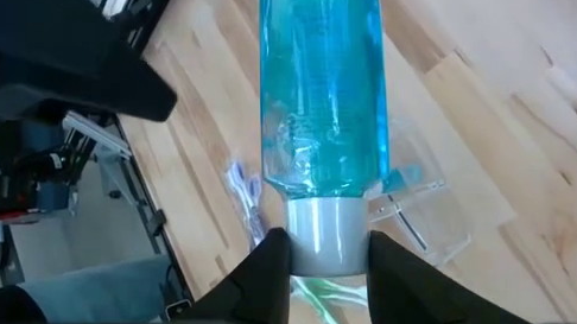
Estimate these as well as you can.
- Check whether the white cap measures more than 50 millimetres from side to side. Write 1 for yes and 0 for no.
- 0
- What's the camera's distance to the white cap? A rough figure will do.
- About 96 millimetres from the camera.
